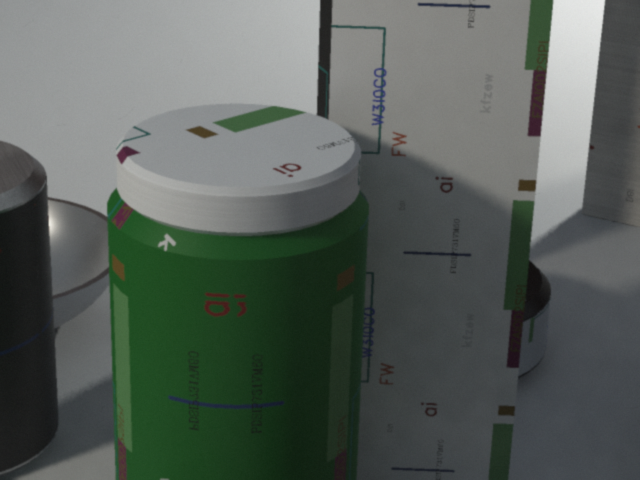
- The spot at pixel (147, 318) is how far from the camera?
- 44.8 cm
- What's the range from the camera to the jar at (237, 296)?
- 43.5 cm
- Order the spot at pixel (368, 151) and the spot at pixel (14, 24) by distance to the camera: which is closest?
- The spot at pixel (368, 151)
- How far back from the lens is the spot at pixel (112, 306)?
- 46.6 cm
